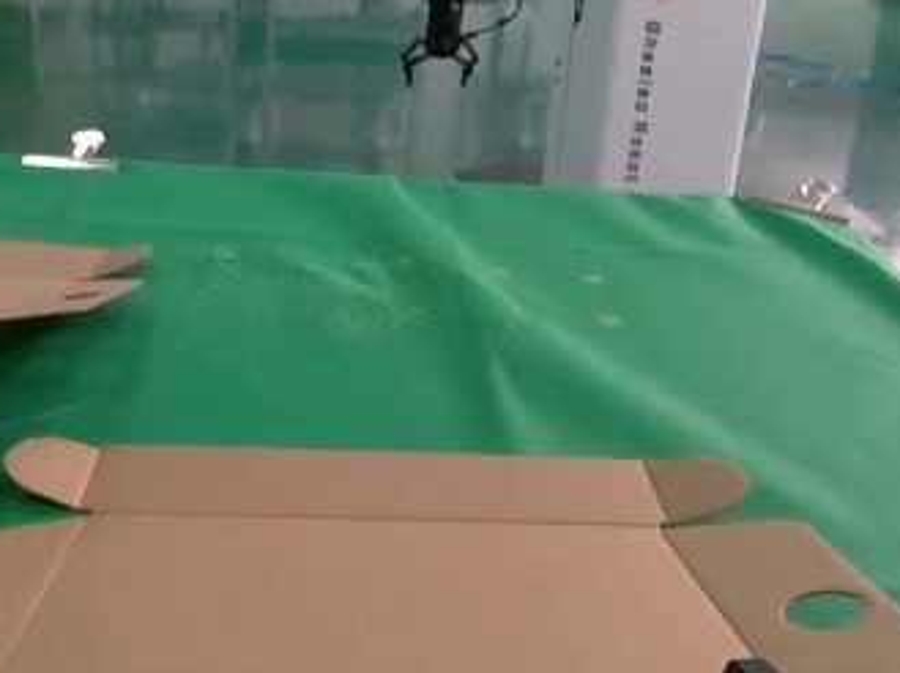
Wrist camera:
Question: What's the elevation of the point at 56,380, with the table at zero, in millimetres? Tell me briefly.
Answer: Its height is 0 mm.

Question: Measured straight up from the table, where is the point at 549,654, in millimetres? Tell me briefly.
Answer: Its height is 18 mm.

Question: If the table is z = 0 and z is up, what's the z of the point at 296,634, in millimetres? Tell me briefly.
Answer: Its height is 16 mm.

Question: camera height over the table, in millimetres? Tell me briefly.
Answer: The camera is at 255 mm.

